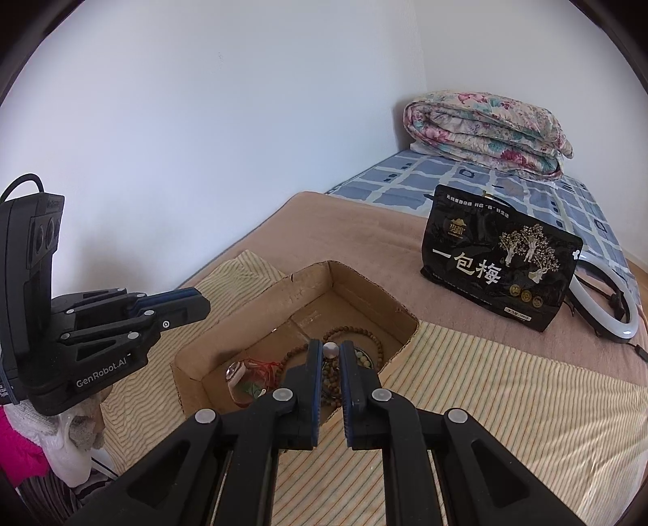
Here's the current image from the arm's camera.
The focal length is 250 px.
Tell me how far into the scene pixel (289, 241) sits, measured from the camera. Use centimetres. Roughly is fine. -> It's roughly 51 cm from the lens.
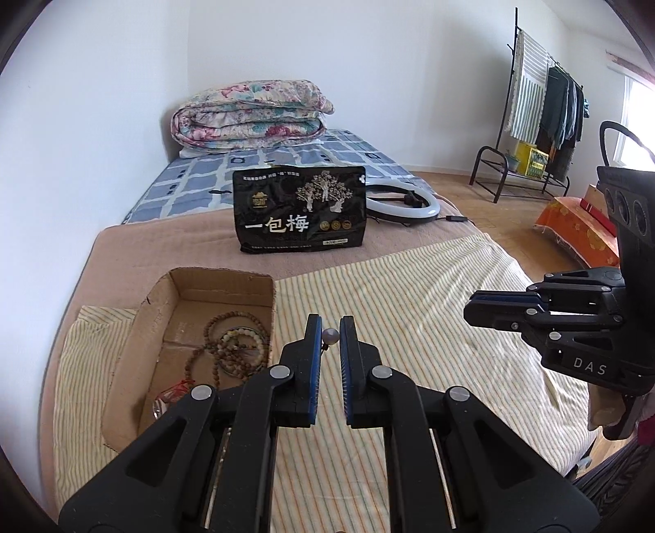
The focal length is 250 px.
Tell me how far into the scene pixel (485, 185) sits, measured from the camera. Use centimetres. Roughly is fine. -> It's roughly 182 cm from the lens.
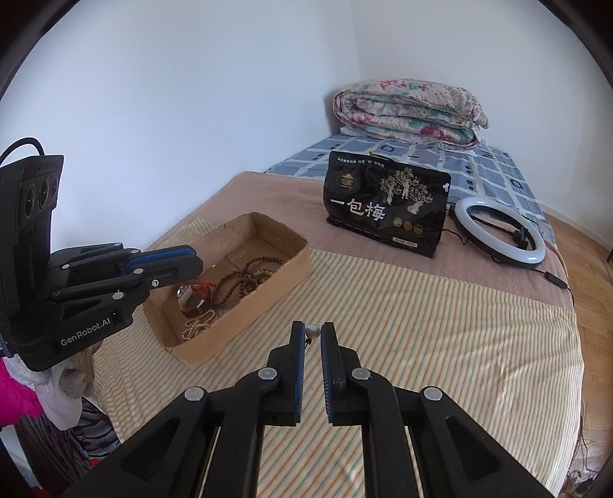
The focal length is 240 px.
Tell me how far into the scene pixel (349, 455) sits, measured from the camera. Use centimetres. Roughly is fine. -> It's roughly 19 cm from the lens.
